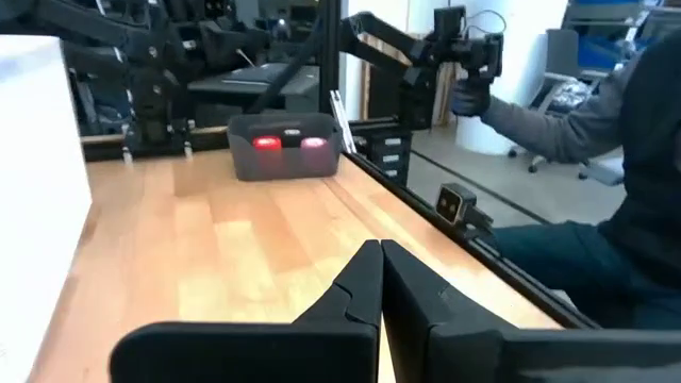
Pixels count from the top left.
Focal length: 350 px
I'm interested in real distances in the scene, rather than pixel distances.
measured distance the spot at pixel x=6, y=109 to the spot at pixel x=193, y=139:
0.467 m
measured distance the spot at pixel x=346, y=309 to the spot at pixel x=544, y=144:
0.813 m
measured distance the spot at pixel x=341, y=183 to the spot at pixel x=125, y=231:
0.325 m
